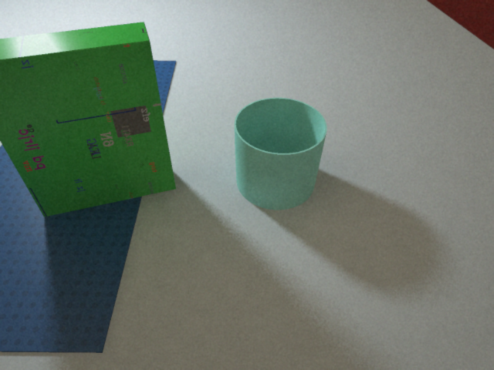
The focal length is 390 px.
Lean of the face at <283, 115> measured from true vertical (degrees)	1
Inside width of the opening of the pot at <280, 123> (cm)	10.6
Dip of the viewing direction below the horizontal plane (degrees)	46
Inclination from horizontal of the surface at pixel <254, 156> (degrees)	89
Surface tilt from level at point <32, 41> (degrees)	0
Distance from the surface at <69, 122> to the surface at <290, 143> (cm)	28.5
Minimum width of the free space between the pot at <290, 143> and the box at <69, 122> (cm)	7.9
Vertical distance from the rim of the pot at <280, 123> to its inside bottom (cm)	9.4
